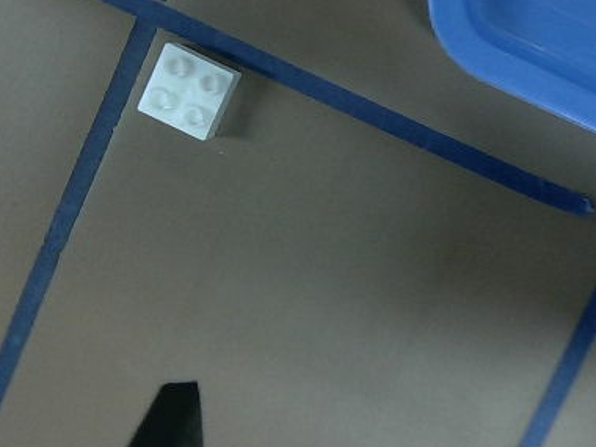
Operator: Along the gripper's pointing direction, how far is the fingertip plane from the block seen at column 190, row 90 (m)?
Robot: 0.152 meters
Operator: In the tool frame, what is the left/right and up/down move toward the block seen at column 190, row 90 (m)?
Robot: left 0.088 meters and up 0.059 meters
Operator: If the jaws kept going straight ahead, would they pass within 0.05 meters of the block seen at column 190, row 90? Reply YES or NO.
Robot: NO
